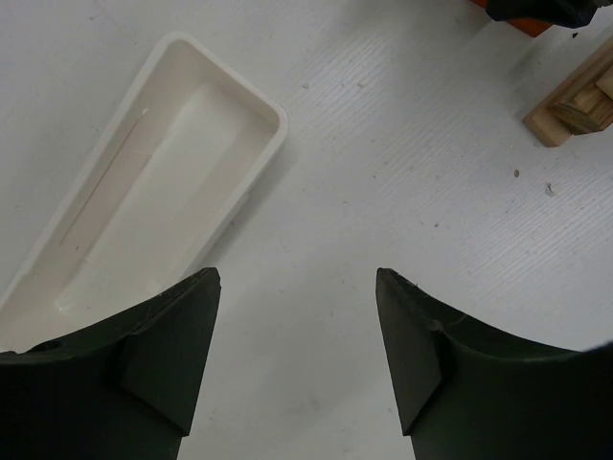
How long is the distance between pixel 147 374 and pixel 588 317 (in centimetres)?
33.4

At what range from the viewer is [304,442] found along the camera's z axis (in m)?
0.334

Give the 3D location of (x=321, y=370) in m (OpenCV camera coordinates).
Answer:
(0.010, 0.116, 0.321)

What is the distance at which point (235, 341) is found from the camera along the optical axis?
324mm

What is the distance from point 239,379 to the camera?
329mm

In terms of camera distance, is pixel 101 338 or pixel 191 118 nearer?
pixel 101 338

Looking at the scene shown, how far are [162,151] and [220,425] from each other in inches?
9.67

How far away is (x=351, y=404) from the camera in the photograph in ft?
1.062

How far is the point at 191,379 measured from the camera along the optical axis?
11.6 centimetres

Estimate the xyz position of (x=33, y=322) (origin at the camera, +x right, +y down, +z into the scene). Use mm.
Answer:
(-228, 72, 306)

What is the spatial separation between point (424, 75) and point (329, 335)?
218 mm

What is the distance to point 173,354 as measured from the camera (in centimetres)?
10.1

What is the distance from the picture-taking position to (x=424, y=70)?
27.6cm

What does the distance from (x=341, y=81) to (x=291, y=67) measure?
0.040 metres

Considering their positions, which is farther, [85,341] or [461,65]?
[461,65]

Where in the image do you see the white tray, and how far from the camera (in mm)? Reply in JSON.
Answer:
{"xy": [273, 115], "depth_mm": 248}

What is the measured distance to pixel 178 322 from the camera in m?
0.105
